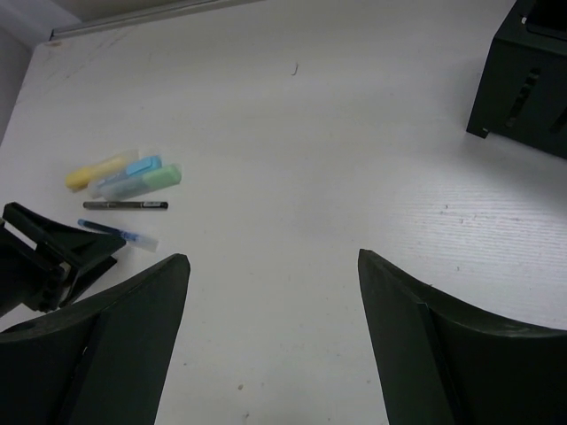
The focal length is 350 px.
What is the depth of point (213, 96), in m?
0.466
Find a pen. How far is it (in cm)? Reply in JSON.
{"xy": [140, 241], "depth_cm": 44.4}
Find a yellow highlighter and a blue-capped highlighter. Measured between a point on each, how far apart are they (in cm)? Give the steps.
Yellow highlighter: at (77, 179), depth ≈ 48.8 cm
Blue-capped highlighter: at (146, 164), depth ≈ 45.2 cm
Gap across the image ≈ 11.4 cm
Depth gap = 48.8 - 45.2 = 3.6 cm
Distance = sqrt(gap across the image^2 + depth gap^2) = sqrt(11.4^2 + 3.6^2) = 12.0 cm
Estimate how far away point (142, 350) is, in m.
0.101
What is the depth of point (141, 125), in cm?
49.8
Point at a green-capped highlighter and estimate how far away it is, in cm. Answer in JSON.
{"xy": [158, 179], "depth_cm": 44.1}
